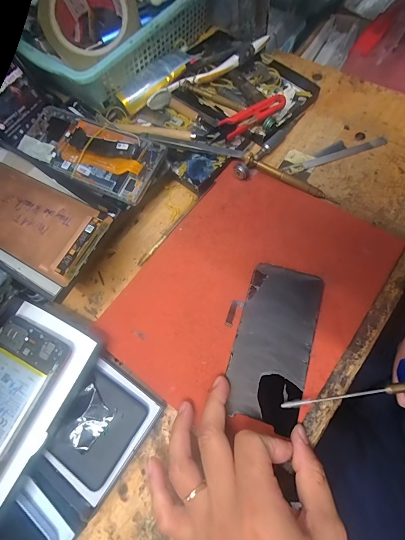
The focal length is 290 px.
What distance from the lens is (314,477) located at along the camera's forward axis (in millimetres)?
205

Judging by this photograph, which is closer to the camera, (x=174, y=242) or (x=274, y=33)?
(x=174, y=242)

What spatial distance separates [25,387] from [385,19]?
66.7 centimetres

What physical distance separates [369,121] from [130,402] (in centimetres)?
40.4

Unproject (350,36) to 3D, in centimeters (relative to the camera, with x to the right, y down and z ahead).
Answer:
(26.1, -41.1, 50.7)

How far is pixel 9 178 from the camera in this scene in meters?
0.284

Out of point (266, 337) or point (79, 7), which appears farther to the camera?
point (79, 7)

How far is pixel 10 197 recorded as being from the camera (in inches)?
10.83

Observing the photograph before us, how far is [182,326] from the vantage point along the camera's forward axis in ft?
0.919

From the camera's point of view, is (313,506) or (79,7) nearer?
(313,506)

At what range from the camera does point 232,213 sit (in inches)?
12.49

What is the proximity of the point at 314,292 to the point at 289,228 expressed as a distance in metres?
0.071

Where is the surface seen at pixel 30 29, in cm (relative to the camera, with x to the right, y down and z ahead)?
(-22.0, -30.8, 36.8)

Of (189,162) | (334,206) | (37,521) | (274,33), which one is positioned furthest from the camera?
(274,33)

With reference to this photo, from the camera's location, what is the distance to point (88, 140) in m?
0.312

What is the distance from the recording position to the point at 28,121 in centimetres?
34.8

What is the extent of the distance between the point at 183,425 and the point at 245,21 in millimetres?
461

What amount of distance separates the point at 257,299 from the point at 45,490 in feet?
0.788

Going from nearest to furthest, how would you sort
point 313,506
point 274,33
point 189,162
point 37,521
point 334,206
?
point 313,506
point 37,521
point 334,206
point 189,162
point 274,33

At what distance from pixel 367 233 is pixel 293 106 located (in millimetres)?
189

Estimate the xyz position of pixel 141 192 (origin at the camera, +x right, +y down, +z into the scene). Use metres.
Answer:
(-0.063, -0.079, 0.297)

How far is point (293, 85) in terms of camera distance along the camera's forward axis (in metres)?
0.370

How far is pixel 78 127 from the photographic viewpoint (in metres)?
0.323
